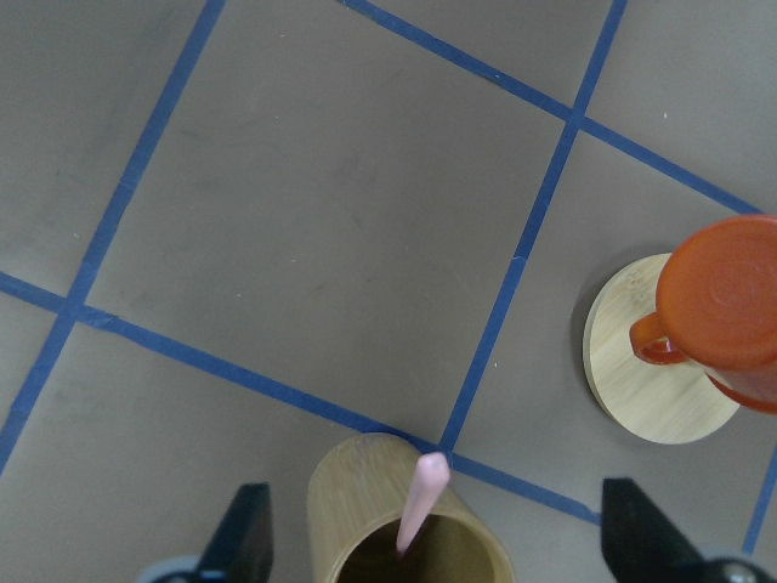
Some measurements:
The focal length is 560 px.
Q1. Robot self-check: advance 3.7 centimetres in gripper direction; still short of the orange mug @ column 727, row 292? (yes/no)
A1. yes

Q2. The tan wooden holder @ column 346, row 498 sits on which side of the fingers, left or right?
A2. left

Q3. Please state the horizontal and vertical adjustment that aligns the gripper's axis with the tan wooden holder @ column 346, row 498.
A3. left by 3 centimetres, then down by 5 centimetres

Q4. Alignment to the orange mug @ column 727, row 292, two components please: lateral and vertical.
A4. right by 13 centimetres, then up by 5 centimetres

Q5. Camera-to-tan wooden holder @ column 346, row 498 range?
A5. 26 centimetres

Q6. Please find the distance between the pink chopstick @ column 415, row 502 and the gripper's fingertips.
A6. 1 centimetre

